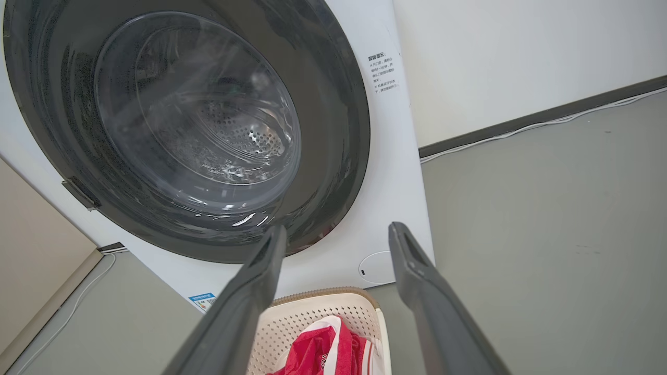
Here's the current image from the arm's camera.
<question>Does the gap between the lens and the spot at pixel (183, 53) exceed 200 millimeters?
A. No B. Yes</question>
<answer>B. Yes</answer>
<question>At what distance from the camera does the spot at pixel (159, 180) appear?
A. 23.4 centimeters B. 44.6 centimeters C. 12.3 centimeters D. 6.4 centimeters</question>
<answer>B. 44.6 centimeters</answer>
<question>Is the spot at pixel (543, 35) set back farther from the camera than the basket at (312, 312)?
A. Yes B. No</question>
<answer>A. Yes</answer>
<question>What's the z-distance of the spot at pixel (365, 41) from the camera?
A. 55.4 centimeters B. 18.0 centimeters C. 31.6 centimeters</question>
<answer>C. 31.6 centimeters</answer>
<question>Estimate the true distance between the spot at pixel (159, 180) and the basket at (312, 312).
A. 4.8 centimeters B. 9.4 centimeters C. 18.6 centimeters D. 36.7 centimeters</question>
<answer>D. 36.7 centimeters</answer>
